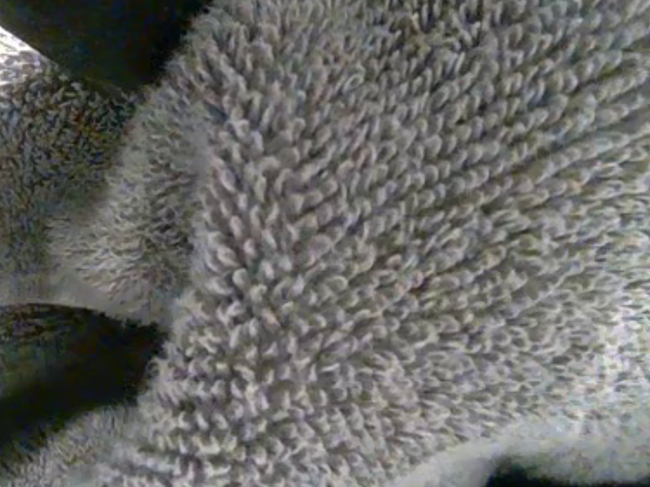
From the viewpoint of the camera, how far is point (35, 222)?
8.5 cm

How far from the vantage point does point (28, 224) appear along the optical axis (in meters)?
0.085

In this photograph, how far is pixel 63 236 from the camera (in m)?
0.085

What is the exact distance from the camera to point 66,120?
0.084 metres

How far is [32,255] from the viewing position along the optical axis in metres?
0.086
